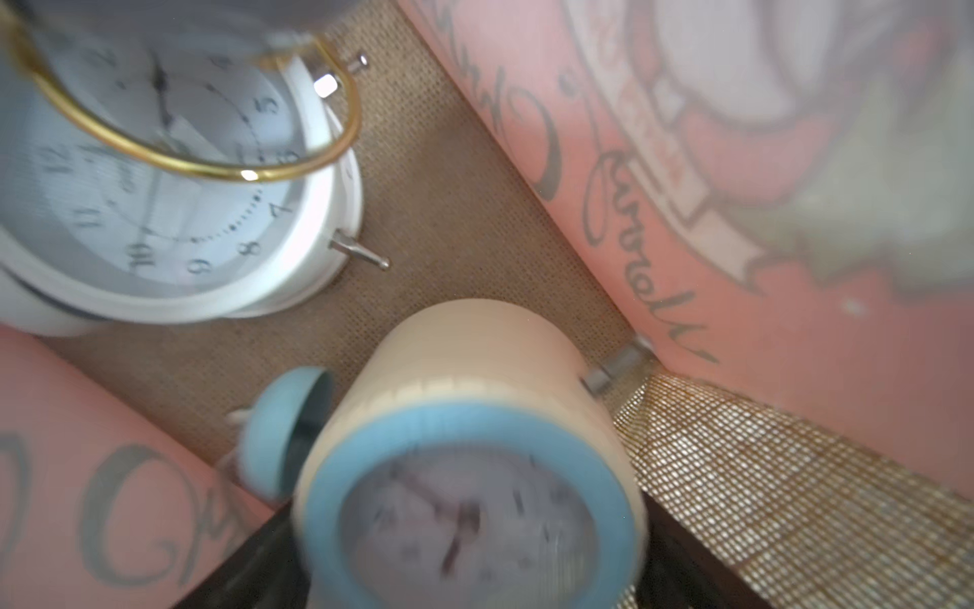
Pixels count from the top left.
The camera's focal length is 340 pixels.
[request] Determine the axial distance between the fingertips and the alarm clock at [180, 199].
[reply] about 2.4cm
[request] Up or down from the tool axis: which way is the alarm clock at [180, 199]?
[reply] up
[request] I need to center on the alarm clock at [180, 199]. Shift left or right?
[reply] left
